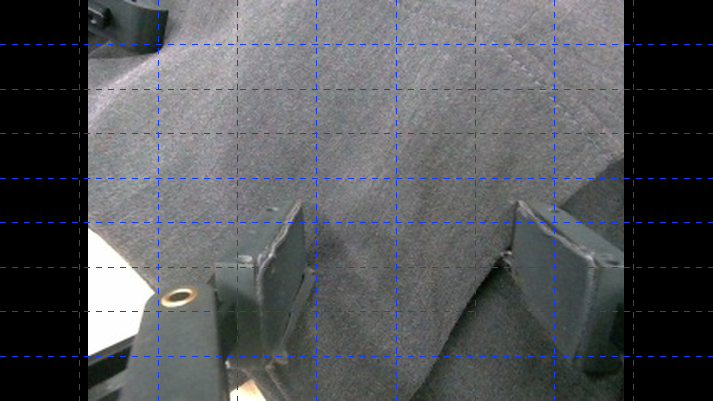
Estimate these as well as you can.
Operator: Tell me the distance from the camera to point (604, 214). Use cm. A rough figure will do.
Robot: 10 cm
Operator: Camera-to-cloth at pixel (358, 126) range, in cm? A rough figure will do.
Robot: 13 cm
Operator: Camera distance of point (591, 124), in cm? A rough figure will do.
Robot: 10 cm
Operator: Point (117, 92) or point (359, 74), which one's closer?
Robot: Point (359, 74)
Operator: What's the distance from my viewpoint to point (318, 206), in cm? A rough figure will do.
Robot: 12 cm
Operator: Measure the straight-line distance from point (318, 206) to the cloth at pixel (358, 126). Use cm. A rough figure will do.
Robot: 3 cm
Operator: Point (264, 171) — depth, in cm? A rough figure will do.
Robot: 13 cm
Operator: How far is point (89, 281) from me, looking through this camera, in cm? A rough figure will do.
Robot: 14 cm
